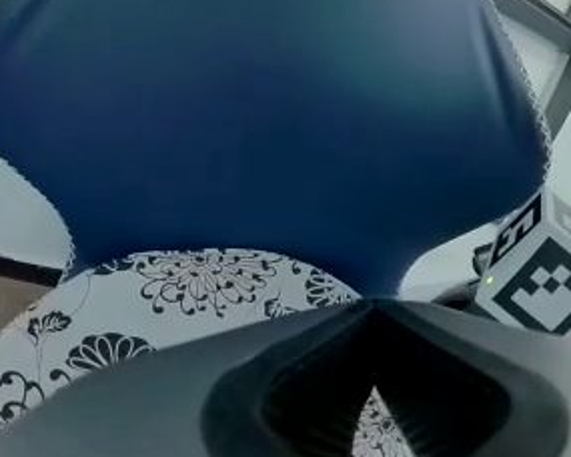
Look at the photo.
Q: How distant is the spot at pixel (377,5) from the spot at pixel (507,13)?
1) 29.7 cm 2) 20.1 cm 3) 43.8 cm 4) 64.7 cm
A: 4
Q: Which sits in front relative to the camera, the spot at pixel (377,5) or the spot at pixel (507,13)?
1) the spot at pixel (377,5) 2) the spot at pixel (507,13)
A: 1
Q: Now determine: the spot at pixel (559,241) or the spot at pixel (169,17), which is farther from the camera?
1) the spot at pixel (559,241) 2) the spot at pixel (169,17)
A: 2
